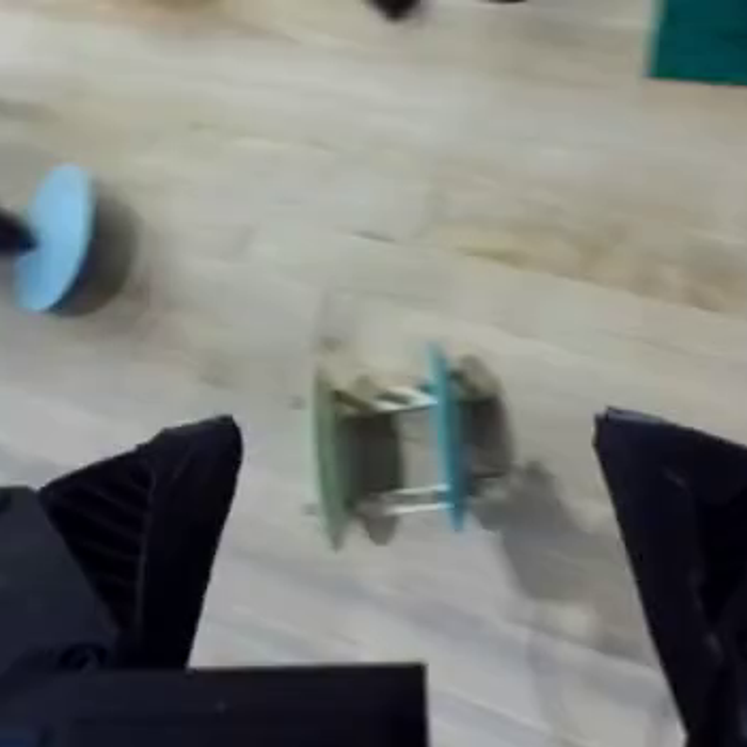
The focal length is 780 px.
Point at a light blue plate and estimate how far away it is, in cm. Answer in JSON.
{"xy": [50, 267], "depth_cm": 59.4}
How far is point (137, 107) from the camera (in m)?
0.626
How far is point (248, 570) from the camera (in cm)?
54.6
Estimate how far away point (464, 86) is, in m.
0.564
